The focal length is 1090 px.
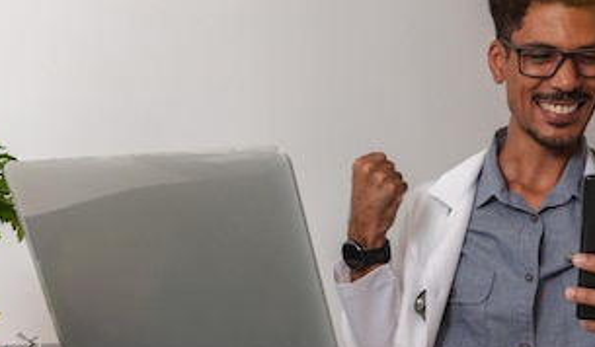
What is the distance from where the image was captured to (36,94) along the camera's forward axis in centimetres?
226

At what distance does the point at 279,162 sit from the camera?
828mm

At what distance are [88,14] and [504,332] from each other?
3.61ft

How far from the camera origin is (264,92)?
260cm

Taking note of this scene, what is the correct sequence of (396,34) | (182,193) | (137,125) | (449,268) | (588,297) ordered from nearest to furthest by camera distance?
(182,193) → (588,297) → (449,268) → (137,125) → (396,34)

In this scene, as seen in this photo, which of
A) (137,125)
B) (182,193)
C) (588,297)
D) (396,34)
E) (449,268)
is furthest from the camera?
(396,34)

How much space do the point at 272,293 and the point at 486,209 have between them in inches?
47.5

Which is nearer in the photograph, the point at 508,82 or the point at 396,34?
the point at 508,82

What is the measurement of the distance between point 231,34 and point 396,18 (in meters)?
0.50

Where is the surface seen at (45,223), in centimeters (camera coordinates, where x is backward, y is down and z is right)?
(-110, 5, -26)

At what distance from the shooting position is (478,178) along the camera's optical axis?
2.04 meters

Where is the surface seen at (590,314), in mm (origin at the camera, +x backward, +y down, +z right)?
(-1212, 151, 312)

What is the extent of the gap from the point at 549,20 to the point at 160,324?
1225mm

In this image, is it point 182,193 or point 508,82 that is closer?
point 182,193

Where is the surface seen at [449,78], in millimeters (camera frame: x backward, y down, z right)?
(-2920, -250, 398)

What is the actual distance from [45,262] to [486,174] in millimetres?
1087

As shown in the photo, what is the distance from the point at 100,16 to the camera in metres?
2.35

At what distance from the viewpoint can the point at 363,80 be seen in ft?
9.10

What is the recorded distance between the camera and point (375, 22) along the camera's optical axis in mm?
2791

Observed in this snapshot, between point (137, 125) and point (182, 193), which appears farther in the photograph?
point (137, 125)

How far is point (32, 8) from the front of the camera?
88.9 inches

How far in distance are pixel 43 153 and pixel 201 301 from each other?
1415 mm

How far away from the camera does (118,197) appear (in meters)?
0.99
